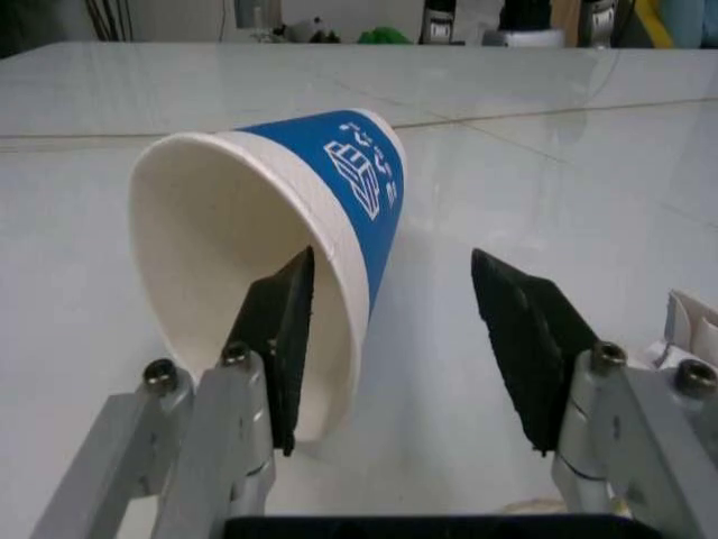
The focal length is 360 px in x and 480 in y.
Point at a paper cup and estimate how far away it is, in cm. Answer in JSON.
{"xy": [293, 171], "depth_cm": 10.5}
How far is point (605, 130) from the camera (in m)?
0.34
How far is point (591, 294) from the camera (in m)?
0.19
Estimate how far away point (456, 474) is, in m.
0.13
